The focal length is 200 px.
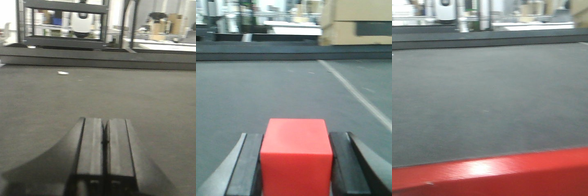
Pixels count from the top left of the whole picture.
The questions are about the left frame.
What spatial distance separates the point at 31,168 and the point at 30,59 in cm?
93.4

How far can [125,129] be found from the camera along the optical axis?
10.7 cm

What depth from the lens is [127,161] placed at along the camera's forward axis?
0.082m

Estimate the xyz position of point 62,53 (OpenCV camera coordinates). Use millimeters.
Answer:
(-165, -210, 939)

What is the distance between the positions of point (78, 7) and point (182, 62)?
0.970 m

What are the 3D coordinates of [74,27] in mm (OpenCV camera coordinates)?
(-292, -883, 2486)

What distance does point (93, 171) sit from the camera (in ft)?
0.250

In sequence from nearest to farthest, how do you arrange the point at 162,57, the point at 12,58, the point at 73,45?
the point at 12,58, the point at 162,57, the point at 73,45

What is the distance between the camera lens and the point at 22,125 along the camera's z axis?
43.7 cm

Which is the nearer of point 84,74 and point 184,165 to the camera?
point 184,165

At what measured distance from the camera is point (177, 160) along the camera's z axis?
0.359 m

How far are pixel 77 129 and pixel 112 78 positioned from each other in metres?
0.725

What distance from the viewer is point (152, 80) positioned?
0.832 meters

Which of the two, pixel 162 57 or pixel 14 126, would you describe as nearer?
pixel 14 126

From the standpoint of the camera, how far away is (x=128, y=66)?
3.257ft

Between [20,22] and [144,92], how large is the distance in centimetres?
158.5

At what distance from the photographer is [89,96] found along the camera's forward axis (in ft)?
2.028
